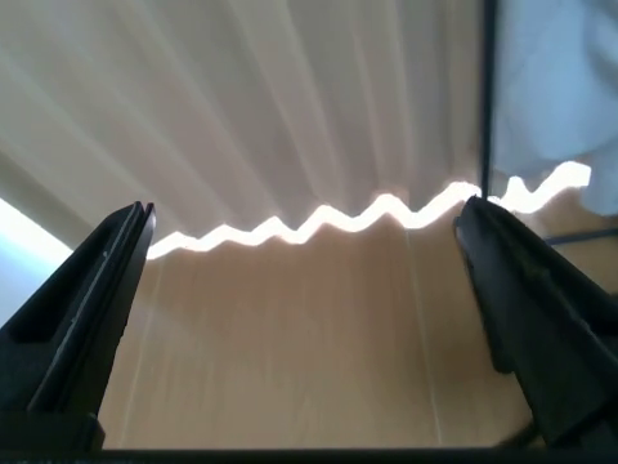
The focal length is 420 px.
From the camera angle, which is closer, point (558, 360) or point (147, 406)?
point (558, 360)

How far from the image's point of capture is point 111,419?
1.11m

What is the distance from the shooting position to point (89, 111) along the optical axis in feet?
2.74

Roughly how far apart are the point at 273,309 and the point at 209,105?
564mm

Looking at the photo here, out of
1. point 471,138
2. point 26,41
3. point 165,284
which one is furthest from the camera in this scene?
point 165,284

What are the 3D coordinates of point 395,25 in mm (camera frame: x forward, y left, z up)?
(723, -146, 352)

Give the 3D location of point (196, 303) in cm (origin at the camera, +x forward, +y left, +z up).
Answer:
(121.6, 33.6, -21.0)

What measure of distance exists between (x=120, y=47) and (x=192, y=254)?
711 millimetres

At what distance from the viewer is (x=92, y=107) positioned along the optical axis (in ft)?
2.71

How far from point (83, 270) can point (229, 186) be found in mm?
912

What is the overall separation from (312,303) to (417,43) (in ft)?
2.15

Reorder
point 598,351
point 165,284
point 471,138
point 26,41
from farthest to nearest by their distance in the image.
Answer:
point 165,284 > point 471,138 > point 26,41 > point 598,351

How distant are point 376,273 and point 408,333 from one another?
17.3 centimetres

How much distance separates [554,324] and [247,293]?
3.561 ft

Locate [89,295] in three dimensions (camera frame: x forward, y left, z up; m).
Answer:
(0.137, 0.075, -0.022)

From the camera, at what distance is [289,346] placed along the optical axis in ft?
3.50

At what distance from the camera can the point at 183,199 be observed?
3.554 feet

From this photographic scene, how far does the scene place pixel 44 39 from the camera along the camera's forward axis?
2.303 ft

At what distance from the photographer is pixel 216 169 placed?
993 millimetres

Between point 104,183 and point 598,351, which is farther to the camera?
point 104,183

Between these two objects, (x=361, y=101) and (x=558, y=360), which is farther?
(x=361, y=101)

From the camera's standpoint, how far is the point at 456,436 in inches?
33.72

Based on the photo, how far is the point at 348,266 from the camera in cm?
113.2
